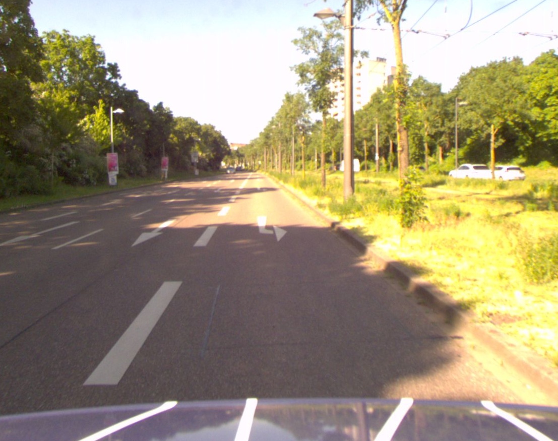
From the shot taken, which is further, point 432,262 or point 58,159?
point 58,159

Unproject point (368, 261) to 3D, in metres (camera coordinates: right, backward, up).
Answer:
(1.43, -7.79, -0.65)

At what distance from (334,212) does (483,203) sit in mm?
7066

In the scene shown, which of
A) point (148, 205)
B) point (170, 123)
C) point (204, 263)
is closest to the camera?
point (204, 263)

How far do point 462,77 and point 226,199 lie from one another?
135 feet

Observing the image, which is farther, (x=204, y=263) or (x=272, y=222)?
(x=272, y=222)

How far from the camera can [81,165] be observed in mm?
33977

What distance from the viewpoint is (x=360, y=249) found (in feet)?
28.1

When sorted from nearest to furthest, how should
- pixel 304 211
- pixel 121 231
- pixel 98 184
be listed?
pixel 121 231, pixel 304 211, pixel 98 184

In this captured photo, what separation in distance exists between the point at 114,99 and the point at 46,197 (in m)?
24.0

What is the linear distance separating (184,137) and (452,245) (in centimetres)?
6156

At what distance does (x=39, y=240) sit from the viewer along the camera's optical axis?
11298mm

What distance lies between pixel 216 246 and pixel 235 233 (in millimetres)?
1821

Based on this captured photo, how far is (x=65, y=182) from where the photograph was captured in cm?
3365

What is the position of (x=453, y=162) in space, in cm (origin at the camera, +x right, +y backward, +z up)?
(2308, -6238, 798)

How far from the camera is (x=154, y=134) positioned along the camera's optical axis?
161 ft

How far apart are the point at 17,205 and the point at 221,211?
9.78m

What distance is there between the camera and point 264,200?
71.3 ft

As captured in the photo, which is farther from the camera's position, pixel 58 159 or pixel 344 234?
pixel 58 159

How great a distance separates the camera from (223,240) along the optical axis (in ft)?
35.3

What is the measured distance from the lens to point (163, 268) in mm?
7865

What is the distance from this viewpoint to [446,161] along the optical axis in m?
64.3

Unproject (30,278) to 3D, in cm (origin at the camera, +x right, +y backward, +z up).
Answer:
(-402, -727, -93)
